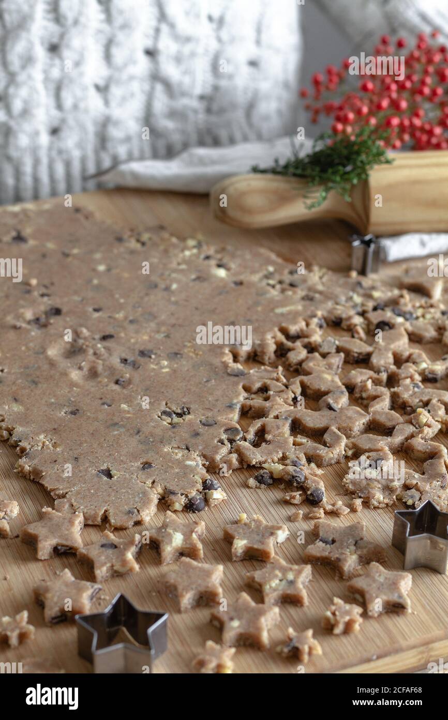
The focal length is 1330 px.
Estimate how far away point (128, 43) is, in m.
1.048
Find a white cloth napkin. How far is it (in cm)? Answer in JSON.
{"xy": [201, 165], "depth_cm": 106.7}
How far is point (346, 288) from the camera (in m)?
0.925
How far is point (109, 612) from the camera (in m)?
0.676
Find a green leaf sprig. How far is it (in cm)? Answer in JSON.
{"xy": [333, 164], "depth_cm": 96.0}
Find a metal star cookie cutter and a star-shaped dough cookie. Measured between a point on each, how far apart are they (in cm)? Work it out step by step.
Metal star cookie cutter: at (121, 651), depth ≈ 66.3 cm
Star-shaped dough cookie: at (341, 547), depth ≈ 71.8 cm
Offset across the image ≈ 12.3 cm
Depth offset = 71.8 - 66.3 = 5.5 cm
Distance = √(offset across the image² + depth offset²) = √(12.3² + 5.5²) = 13.5 cm
